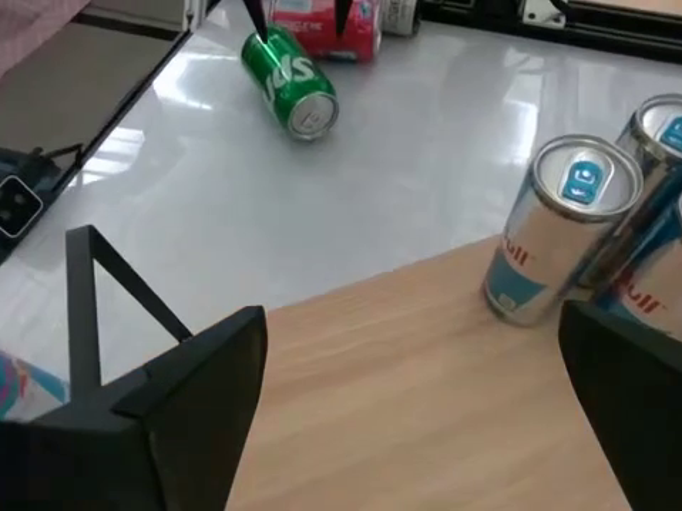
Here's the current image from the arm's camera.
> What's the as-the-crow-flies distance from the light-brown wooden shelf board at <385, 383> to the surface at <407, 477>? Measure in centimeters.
5.8 cm
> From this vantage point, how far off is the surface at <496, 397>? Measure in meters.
0.297 m
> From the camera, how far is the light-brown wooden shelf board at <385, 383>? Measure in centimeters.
30.6 cm
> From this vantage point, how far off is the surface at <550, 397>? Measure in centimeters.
29.5 cm
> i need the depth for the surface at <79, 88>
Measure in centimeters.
171.4 cm
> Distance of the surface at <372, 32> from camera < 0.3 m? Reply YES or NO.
NO
